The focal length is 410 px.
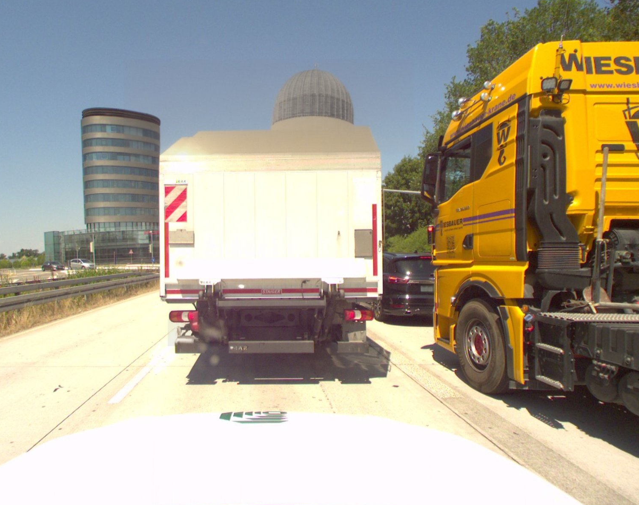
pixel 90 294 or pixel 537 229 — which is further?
pixel 90 294

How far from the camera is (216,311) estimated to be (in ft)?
22.7

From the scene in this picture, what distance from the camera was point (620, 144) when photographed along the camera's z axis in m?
4.60

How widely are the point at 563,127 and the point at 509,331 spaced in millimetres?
2036

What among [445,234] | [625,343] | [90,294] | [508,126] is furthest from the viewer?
[90,294]

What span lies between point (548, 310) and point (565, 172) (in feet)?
4.38

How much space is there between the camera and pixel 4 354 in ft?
19.0

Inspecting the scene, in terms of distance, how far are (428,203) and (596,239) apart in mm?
2088

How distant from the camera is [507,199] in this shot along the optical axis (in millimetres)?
4588

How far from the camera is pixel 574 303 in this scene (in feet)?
13.8

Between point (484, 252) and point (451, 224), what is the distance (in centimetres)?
75

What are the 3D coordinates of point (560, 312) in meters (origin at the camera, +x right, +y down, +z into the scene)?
(2.08, 0.53, 4.15)

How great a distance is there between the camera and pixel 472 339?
5264 mm

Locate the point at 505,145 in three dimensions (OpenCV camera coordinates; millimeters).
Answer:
(1834, -1082, 4669)

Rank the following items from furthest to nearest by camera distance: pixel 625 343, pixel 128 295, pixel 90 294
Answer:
pixel 128 295 > pixel 90 294 > pixel 625 343

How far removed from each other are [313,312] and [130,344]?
330 cm

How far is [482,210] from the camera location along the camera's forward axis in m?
5.03

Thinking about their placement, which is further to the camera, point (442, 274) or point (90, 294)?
point (90, 294)

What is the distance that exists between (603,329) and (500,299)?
3.51ft

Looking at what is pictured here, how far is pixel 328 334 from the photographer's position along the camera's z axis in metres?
5.31

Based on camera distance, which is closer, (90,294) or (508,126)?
(508,126)

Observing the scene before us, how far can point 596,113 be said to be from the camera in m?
4.60

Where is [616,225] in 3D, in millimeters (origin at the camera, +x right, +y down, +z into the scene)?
(2960, -266, 4872)
